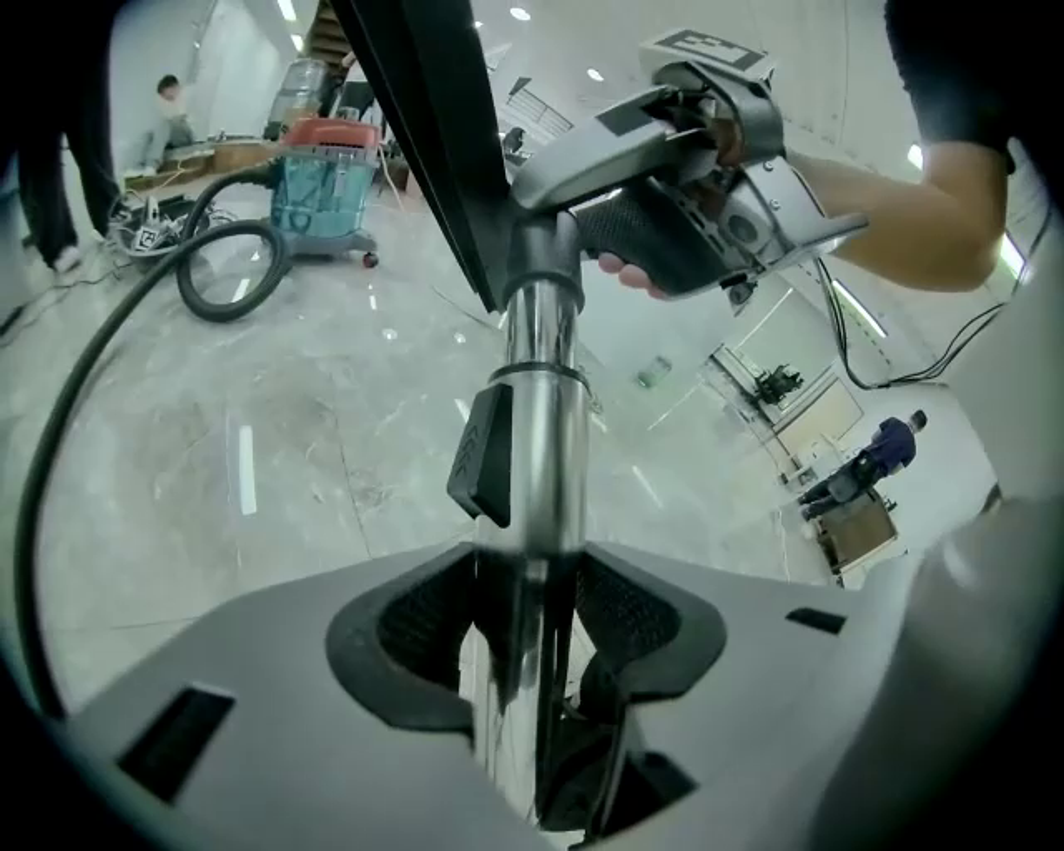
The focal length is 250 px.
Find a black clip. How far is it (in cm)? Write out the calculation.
Location: (487, 459)
Opposite edges: (478, 515), (481, 390)
Apparent span = √((481 − 478)² + (515 − 390)²) = 125 px
Actual span ≈ 4.9 cm
Depth = focal length × actual span ÷ apparent span = 250 × 4.9 ÷ 125 = 9.8 cm
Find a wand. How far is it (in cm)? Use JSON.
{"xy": [541, 434], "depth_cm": 9.5}
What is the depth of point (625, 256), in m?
0.13
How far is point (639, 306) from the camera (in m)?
0.88
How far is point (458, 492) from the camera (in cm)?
9.1
